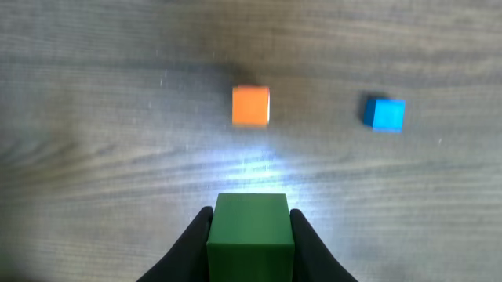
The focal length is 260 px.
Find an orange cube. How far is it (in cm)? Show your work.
Pixel: (251, 106)
Endpoints: (251, 85), (251, 125)
Size in the image = 125 - 85 = 40 px
True size: about 3.2 cm
Distance from the camera = focal length * true size / size in the image = 260 * 3.2 / 40 = 20.8 cm
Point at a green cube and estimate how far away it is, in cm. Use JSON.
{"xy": [251, 223], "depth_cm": 8.5}
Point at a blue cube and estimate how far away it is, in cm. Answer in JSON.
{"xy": [384, 113], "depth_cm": 23.3}
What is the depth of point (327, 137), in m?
0.266
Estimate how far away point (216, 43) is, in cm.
26.0
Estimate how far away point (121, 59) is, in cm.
26.8
